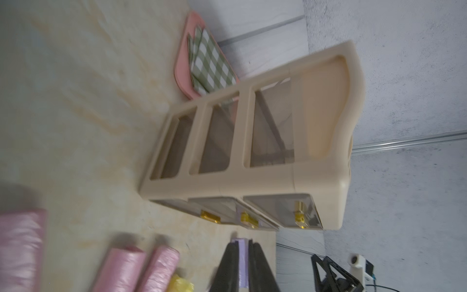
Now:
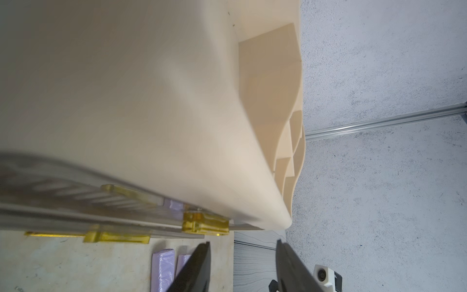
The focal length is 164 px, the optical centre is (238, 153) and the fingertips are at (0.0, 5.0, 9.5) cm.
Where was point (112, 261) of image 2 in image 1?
[215, 238]
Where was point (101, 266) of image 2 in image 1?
[211, 240]
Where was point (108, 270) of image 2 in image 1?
[213, 244]
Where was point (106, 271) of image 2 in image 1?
[212, 244]
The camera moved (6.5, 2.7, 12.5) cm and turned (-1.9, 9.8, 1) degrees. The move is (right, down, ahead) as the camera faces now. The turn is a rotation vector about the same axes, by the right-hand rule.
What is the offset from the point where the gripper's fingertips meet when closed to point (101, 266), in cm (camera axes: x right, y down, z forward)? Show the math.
Same point in image 1: (211, 240)
Lens distortion: small
Without the rotation = (211, 240) rotated by (1.9, -9.8, -1) degrees = (183, 237)
Shift in x = 183 − 101 = 82 px
Pixels from centre = 183 − 238 = -55 px
Depth = (focal length × move right − pixels from centre × move ahead) ÷ shift = (164 × 6.5 − (-55) × 12.5) ÷ 82 = (1066 − (-687.5)) ÷ 82 = 1753.5 ÷ 82 = 21.4 cm
Right of the camera ≈ -18.1 cm
Down from the camera ≈ 13.7 cm
Offset = (right, down, depth) − fingertips = (-18.1, 13.7, 21.4) − (0.0, 5.0, 9.5) = (-18.1, 8.7, 11.9) cm
Between the fingers? no
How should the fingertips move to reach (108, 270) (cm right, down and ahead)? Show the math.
Same point in image 1: (213, 244)
Lens distortion: small
Without the rotation = (213, 244) rotated by (1.9, -9.8, -1) degrees = (186, 241)
Shift in x = 186 − 108 = 78 px
Pixels from centre = 186 − 238 = -52 px
Depth = (focal length × move right − pixels from centre × move ahead) ÷ shift = (164 × 6.5 − (-52) × 12.5) ÷ 78 = (1066 − (-650)) ÷ 78 = 1716 ÷ 78 = 22.0 cm
Right of the camera ≈ -17.6 cm
Down from the camera ≈ 14.7 cm
Offset = (right, down, depth) − fingertips = (-17.6, 14.7, 22.0) − (0.0, 5.0, 9.5) = (-17.6, 9.7, 12.5) cm
Between the fingers? no
